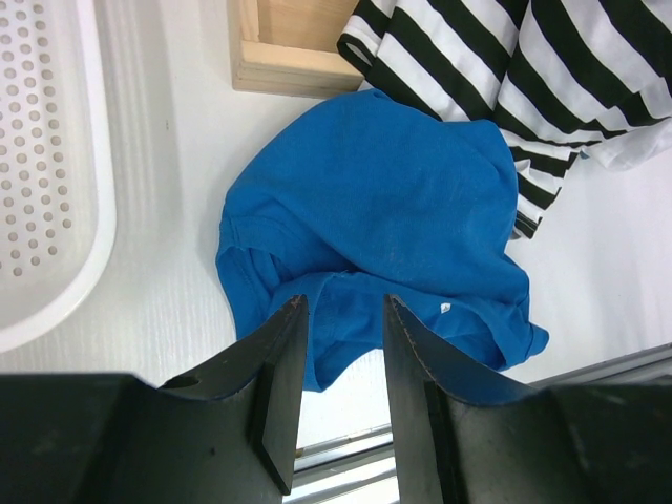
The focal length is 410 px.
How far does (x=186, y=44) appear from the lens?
33.3 cm

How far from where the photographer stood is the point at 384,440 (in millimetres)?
376

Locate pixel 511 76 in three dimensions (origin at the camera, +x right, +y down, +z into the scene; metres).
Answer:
(0.143, -0.148, 0.340)

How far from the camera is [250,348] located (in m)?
0.095

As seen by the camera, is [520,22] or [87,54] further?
[520,22]

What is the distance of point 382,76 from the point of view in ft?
1.093

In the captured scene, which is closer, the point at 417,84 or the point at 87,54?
the point at 87,54

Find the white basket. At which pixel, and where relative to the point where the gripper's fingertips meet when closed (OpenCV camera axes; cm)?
(42, 156), offset (-21.1, -8.6, 13.6)

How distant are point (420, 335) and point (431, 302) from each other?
0.254 m

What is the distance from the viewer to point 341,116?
325 mm

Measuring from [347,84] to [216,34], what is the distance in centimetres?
11.7

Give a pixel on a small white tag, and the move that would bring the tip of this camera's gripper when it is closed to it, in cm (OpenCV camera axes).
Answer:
[446,308], offset (9.4, 3.1, 22.2)

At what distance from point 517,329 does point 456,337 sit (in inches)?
2.25

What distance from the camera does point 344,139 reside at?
0.328 m

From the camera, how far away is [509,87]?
1.139 feet

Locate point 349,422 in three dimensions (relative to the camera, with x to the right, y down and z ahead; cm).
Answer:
(0.7, 15.1, 36.3)

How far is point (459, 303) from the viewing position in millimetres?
352

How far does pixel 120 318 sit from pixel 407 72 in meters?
0.296

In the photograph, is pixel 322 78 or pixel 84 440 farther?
pixel 322 78
